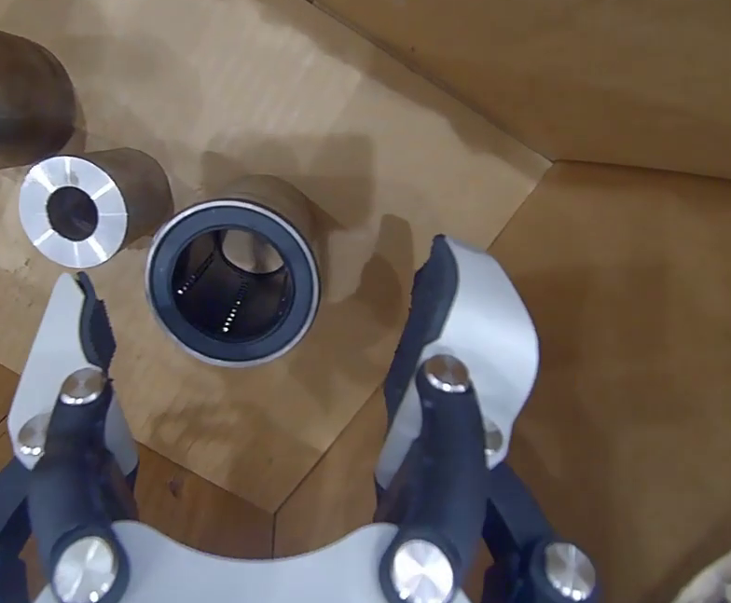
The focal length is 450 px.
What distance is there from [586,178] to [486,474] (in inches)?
4.98

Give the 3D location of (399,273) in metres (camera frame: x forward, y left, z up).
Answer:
(0.201, -0.013, 0.012)

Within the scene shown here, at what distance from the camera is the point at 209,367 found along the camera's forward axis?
20.7 centimetres

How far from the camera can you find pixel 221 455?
0.225m

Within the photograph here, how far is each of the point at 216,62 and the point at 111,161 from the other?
5.9 cm

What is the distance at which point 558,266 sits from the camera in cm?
15.5

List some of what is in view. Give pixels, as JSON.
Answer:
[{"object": "short black-rimmed steel sleeve", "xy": [233, 296]}]

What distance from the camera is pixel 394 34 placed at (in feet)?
0.480

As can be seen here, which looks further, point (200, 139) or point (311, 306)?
point (200, 139)

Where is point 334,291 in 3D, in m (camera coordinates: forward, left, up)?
(0.201, 0.016, 0.005)

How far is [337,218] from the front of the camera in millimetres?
188

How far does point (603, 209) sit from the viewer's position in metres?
0.150

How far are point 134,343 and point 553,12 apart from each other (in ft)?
0.656

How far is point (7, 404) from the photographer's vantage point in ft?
0.594

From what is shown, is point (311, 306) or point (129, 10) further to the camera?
point (129, 10)

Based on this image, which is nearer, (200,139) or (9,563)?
(9,563)

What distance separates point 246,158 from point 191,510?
0.551ft

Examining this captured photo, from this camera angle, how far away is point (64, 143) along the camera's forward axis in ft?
0.526
